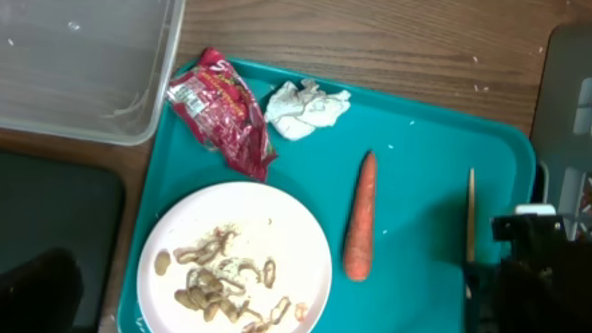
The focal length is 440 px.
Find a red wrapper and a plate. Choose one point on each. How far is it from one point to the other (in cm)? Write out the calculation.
Red wrapper: pixel (210, 96), depth: about 40.7 cm
Plate: pixel (249, 207), depth: about 42.8 cm
Offset across the image: about 11.3 cm
Depth offset = 42.8 - 40.7 = 2.1 cm
Total distance = sqrt(offset across the image^2 + depth offset^2) = sqrt(11.3^2 + 2.1^2) = 11.5 cm
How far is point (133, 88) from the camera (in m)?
0.41
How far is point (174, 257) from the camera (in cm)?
41.6
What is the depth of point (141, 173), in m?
0.42
